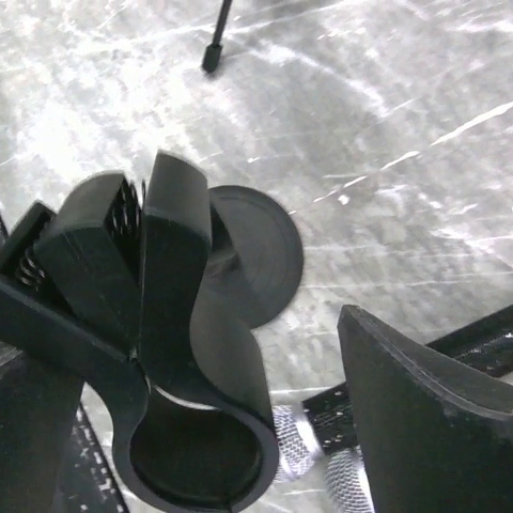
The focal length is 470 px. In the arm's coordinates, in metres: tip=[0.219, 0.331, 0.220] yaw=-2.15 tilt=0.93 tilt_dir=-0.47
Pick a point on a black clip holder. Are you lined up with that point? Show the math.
Black clip holder: pixel (93, 298)
Going straight down, the gripper lands at: (214, 312)
Error right in the image ≈ -0.014 m
Error up in the image ≈ 0.007 m
Image right, in the arm's axes = (cos(yaw), sin(yaw)) = (cos(-2.15), sin(-2.15)) = (-0.547, -0.837)
Image up, in the arm's axes = (-sin(yaw), cos(yaw)) = (0.837, -0.547)
Move = error right * image right + error up * image up = -0.014 * (-0.547, -0.837) + 0.007 * (0.837, -0.547) = (0.014, 0.008) m
New position = tip + move = (0.219, 0.331) + (0.014, 0.008) = (0.233, 0.339) m
Distance to move = sqrt(0.014^2 + 0.008^2) = 0.016 m
Lined up (within 0.02 m)? 0.016 < 0.02, so yes
